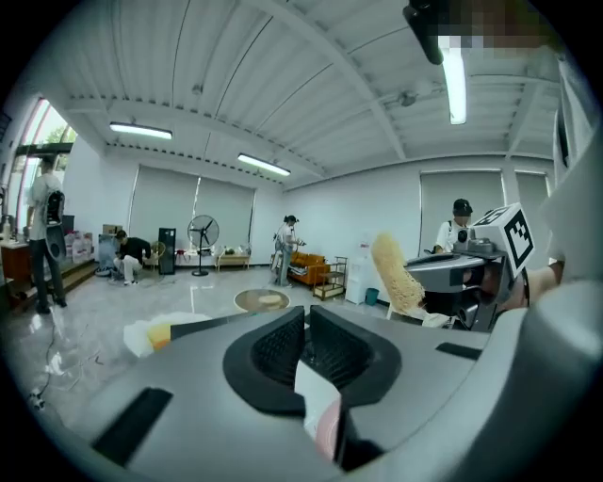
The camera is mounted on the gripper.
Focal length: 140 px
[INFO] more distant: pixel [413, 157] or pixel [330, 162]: pixel [330, 162]
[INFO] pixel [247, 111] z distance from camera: 1.6 m
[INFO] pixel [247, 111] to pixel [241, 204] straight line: 3.0 m
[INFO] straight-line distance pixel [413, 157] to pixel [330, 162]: 1.8 m
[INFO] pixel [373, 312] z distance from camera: 2.2 m
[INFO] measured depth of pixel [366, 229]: 2.8 m
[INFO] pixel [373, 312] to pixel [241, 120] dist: 4.0 m
